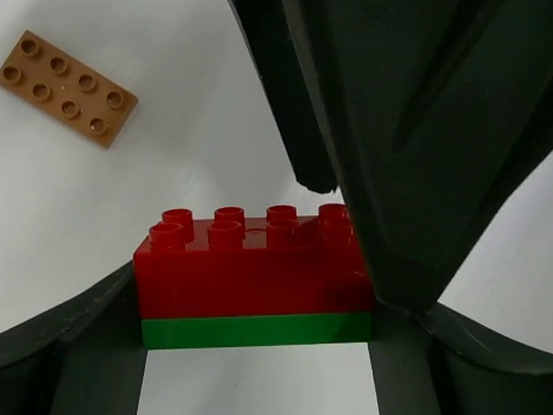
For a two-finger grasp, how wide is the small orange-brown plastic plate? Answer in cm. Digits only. 3.1
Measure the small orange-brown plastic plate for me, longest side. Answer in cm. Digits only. 6.4
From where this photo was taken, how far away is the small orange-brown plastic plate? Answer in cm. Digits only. 24.0
